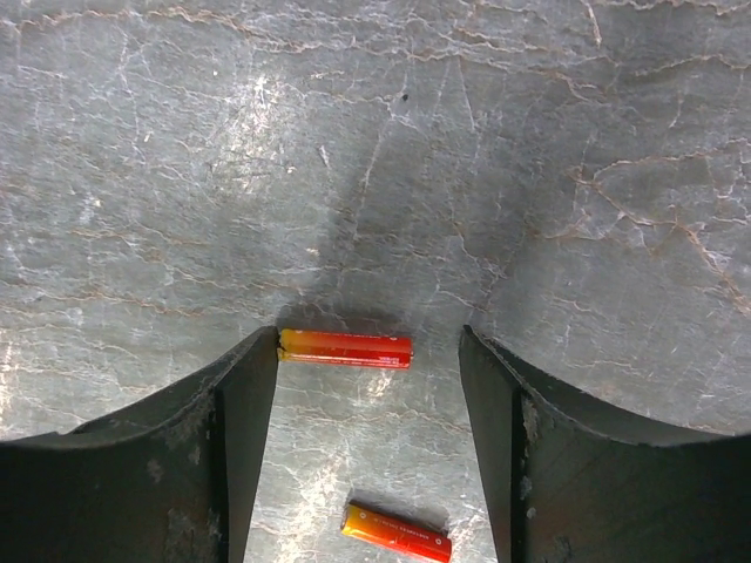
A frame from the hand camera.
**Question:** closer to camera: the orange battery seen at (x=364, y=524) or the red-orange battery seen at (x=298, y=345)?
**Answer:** red-orange battery

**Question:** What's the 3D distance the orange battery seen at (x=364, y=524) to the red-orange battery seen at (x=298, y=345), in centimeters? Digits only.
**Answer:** 7.7

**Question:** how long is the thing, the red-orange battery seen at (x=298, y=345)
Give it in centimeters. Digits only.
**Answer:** 4.2

